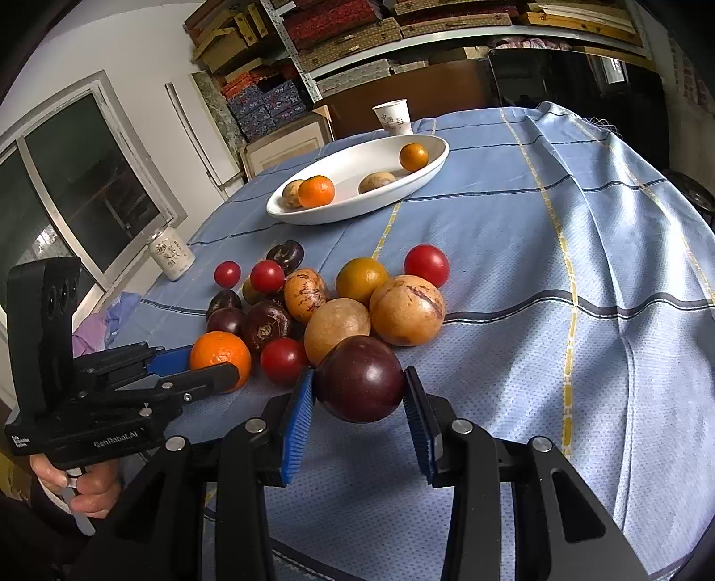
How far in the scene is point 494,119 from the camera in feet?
1.433

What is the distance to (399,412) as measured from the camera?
0.132 meters

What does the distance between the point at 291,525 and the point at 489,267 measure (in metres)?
0.201

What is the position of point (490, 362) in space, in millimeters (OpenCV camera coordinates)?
(67, 29, 129)

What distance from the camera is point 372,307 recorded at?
15.9 cm

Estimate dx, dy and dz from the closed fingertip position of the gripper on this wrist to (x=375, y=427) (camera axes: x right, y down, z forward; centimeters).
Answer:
(0.7, 2.6, 0.2)

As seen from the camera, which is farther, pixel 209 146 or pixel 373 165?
pixel 209 146

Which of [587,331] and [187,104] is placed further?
[187,104]

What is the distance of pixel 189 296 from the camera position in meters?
0.347

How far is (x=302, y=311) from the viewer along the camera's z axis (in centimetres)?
18.5

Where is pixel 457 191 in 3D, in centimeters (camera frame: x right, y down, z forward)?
(10.7, -12.5, 27.0)

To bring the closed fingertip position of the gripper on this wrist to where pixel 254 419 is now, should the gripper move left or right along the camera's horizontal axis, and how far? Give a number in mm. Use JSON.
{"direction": "left", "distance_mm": 34}

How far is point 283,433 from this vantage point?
7.2 cm

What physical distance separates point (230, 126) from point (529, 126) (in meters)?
1.770

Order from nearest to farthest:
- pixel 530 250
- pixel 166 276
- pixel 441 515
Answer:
pixel 441 515
pixel 530 250
pixel 166 276

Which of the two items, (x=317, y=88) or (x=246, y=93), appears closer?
(x=317, y=88)

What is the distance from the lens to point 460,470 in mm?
61

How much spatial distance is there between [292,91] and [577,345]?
173.5 cm

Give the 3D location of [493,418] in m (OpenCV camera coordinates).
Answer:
(0.060, 0.050, 0.105)

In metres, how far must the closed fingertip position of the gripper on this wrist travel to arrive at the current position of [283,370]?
0.055

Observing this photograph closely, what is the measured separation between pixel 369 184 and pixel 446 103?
116.5cm

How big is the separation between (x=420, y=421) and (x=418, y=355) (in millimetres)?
78

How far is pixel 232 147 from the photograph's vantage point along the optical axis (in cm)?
144.4

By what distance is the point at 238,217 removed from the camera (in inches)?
19.80

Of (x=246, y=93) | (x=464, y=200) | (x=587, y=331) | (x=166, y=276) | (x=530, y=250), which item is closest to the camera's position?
(x=587, y=331)

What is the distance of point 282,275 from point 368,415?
14.3cm

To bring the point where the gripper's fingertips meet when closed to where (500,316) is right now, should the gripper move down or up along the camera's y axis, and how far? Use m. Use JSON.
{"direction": "up", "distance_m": 0.030}
